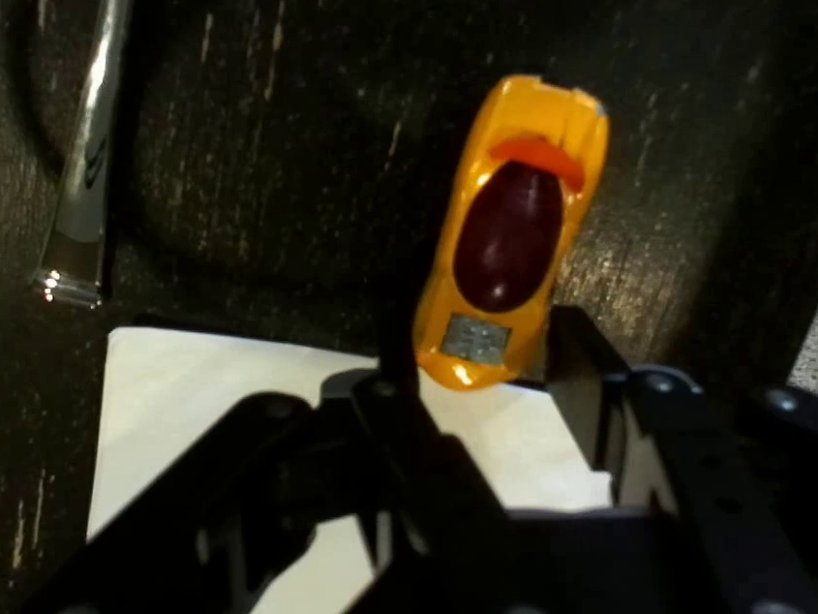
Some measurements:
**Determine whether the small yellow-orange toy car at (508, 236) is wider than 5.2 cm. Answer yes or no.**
No

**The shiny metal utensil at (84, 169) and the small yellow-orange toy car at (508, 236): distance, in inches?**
Approximately 3.8 in

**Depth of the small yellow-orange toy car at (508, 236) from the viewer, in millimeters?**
Approximately 143 mm

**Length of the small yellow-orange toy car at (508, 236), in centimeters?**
Approximately 6.6 cm

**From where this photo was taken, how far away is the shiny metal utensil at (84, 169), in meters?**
Approximately 0.163 m

